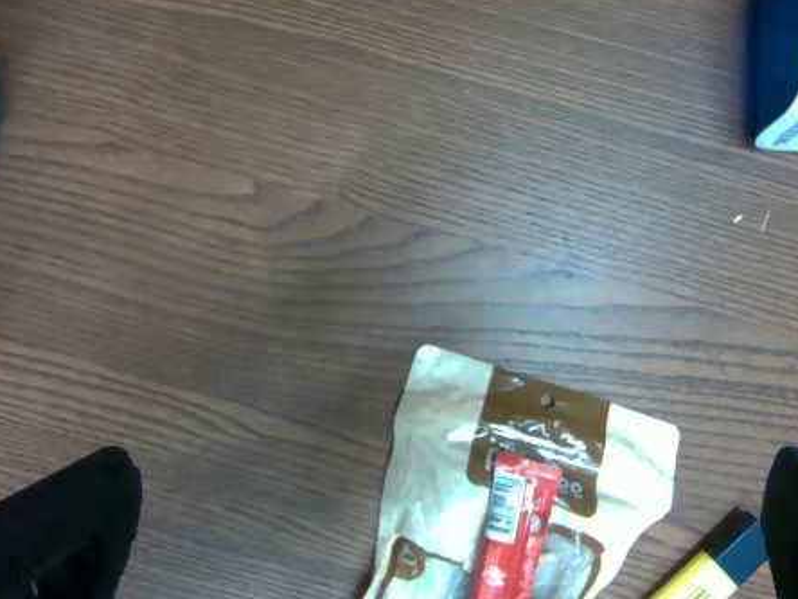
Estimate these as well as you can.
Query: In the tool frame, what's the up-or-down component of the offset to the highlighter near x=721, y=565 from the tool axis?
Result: down: 205 mm
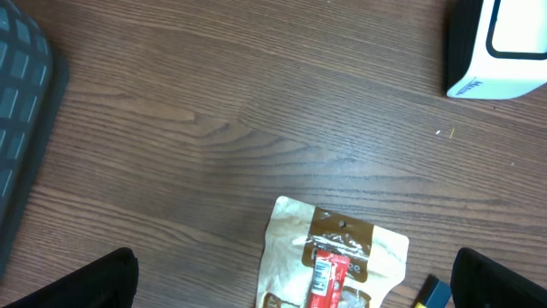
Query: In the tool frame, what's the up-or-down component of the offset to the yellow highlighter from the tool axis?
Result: down: 204 mm
